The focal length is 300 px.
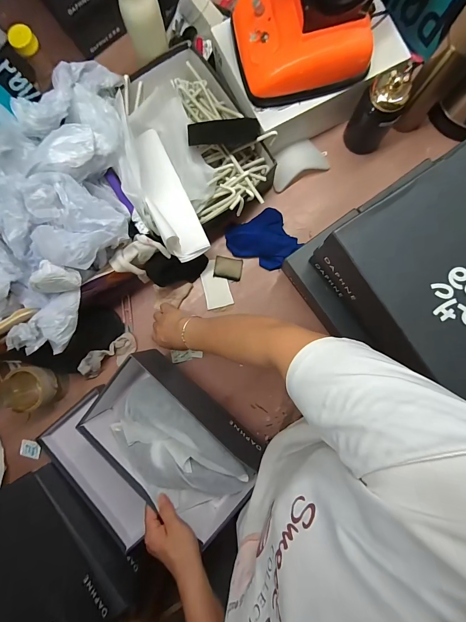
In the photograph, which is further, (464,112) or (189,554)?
(464,112)

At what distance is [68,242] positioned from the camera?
1.476ft

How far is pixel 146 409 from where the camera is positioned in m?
0.52

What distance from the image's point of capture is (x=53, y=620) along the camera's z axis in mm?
429

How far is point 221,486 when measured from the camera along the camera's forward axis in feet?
1.61

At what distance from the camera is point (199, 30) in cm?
61.6

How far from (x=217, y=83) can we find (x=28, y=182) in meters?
0.41

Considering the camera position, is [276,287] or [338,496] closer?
[338,496]

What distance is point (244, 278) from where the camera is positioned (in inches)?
25.06

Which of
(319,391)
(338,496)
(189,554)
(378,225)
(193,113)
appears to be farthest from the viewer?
(193,113)

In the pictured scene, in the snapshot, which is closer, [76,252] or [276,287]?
[76,252]

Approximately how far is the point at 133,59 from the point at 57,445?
0.86 m

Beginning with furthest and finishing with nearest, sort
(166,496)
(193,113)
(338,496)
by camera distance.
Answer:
1. (193,113)
2. (166,496)
3. (338,496)

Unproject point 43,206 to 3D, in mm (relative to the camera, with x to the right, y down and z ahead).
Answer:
(-268, -148, 418)

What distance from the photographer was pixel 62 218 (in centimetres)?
45.3

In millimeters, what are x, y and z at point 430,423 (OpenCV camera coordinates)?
(122, 70, 183)

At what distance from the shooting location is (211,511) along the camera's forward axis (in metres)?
0.55

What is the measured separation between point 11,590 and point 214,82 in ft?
2.95

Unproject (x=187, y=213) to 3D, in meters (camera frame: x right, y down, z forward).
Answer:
(-0.083, -0.177, 0.537)

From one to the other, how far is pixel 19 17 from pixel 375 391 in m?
1.07

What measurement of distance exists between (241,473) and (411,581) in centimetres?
34.3

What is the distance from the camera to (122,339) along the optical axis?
2.026ft

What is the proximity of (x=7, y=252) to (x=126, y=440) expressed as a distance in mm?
362
